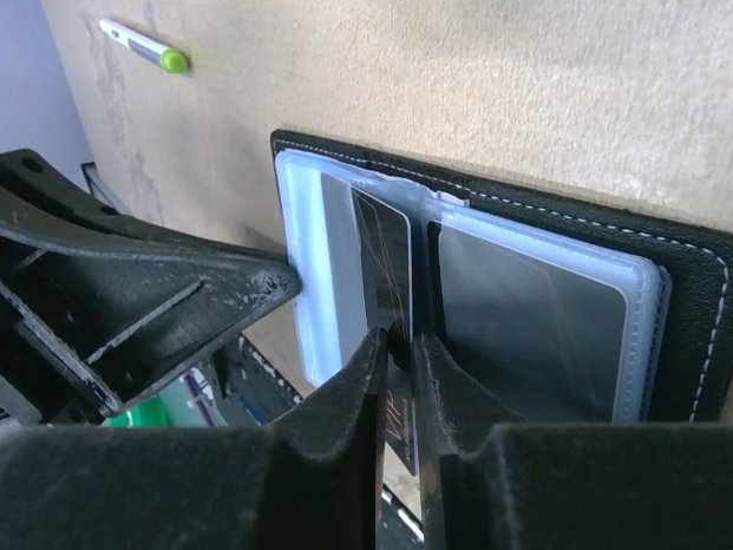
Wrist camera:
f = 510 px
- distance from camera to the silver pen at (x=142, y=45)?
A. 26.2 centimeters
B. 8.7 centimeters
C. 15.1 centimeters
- A. 26.2 centimeters
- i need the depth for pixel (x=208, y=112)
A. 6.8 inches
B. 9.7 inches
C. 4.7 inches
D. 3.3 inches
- B. 9.7 inches
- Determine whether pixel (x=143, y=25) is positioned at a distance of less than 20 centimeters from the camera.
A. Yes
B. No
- B. No
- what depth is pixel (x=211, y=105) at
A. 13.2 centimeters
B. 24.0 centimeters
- B. 24.0 centimeters
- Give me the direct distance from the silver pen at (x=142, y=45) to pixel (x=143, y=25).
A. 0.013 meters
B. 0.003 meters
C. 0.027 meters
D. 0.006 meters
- C. 0.027 meters
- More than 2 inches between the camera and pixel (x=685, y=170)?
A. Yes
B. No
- A. Yes
